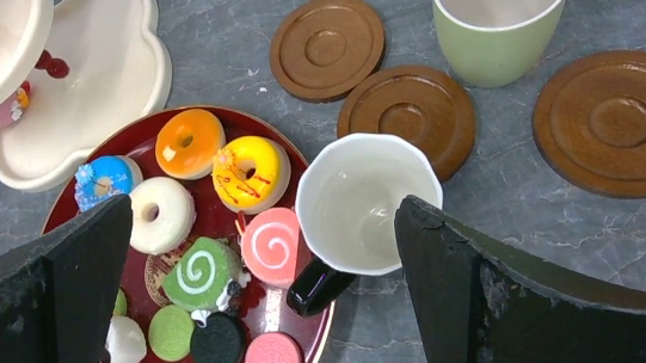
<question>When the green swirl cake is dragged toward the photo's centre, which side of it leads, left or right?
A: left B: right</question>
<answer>B: right</answer>
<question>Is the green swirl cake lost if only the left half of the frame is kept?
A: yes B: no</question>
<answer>B: no</answer>
